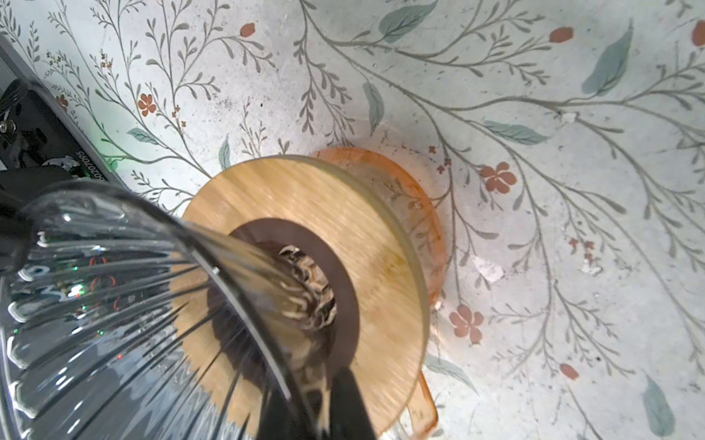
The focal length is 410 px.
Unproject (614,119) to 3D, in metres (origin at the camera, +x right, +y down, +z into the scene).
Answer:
(0.114, -0.042, 0.185)

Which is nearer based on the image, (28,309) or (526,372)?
(28,309)

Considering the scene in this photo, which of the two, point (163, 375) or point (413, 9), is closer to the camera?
point (163, 375)

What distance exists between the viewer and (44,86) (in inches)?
11.99

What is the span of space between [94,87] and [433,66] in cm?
25.4

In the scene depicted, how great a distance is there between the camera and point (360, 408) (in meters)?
0.086

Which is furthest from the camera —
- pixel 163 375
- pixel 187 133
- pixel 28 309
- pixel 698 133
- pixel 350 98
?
pixel 187 133

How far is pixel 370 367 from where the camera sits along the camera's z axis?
0.139 meters

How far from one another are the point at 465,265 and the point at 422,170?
0.051 m

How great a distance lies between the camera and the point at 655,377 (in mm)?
205

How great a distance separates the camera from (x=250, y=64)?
0.785ft

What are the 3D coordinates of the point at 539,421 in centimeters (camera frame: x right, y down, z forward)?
(9.1, 9.2, 22.8)

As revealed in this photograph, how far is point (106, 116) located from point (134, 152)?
0.122ft

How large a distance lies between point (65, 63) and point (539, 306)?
361mm

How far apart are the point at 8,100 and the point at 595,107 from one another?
384mm

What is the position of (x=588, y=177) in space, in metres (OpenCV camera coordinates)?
(0.106, -0.019, 0.194)

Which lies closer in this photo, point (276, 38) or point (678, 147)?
point (678, 147)

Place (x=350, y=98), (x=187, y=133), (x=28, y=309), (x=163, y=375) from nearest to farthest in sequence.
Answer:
(x=28, y=309), (x=163, y=375), (x=350, y=98), (x=187, y=133)

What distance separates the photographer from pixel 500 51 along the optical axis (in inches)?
7.60

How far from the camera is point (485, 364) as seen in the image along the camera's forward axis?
0.231m

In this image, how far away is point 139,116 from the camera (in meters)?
0.277

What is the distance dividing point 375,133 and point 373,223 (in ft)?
0.342

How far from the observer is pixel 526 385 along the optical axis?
0.226m
